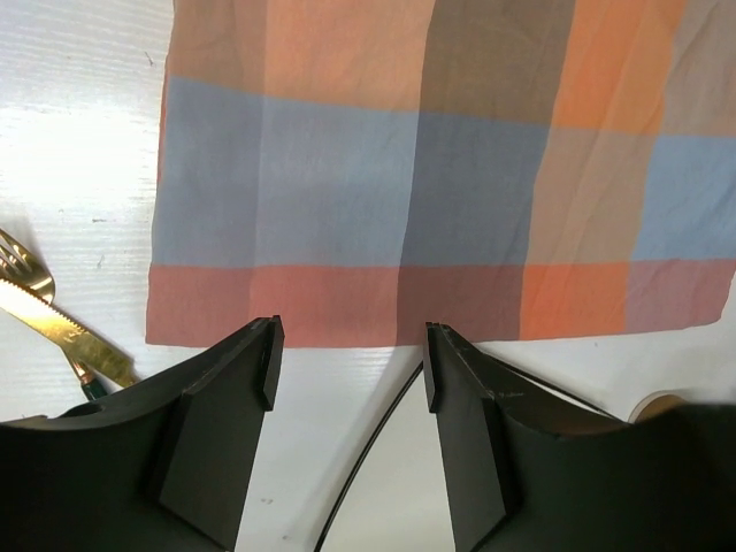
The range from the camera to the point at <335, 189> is 11.3 inches.
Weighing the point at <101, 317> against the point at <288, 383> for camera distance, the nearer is the point at <101, 317>.
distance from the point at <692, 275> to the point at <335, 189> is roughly 13.1 inches
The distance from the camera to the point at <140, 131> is 10.1 inches.
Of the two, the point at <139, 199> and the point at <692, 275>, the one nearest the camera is the point at <139, 199>.
